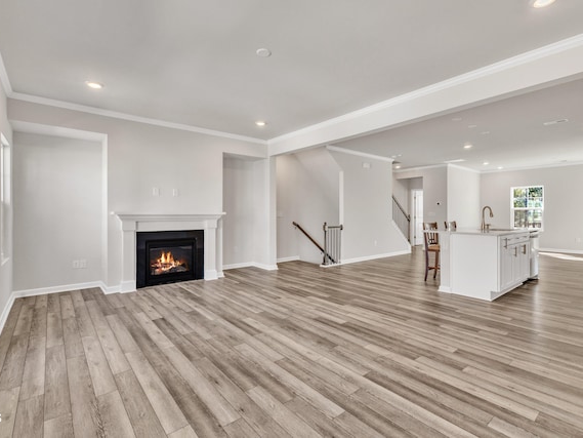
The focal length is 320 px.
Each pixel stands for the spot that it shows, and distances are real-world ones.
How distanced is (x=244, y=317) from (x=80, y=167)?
146 inches

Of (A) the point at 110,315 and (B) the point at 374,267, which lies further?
(B) the point at 374,267

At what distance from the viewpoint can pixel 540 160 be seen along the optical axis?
890 centimetres

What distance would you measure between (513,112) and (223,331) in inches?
201

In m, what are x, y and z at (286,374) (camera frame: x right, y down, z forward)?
(-0.04, 1.16, 2.35)

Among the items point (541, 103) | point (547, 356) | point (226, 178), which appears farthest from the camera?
point (226, 178)

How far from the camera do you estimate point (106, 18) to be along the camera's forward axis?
255cm

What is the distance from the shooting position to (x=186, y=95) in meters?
4.18

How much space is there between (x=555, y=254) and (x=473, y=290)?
6.68 metres

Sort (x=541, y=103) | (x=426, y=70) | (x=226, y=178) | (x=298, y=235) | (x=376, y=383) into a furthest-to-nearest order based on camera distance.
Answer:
(x=298, y=235), (x=226, y=178), (x=541, y=103), (x=426, y=70), (x=376, y=383)

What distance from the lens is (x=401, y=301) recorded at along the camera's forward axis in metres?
4.30

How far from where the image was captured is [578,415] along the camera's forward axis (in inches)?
73.1

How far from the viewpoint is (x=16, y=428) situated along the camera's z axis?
1.79 m

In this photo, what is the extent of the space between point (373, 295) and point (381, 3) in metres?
3.56

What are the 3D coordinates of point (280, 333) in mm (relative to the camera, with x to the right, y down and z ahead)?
(-111, 1140, 3132)

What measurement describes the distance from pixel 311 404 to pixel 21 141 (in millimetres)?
5289

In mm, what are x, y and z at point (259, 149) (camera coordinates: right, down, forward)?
(-658, -1445, 6566)

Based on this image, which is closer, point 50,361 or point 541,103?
point 50,361

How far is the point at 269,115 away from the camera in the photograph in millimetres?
4952

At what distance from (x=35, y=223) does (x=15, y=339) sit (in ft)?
7.36

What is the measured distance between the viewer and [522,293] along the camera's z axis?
4.67 metres

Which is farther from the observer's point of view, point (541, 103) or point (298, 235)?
point (298, 235)

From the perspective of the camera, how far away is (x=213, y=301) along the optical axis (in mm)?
4317
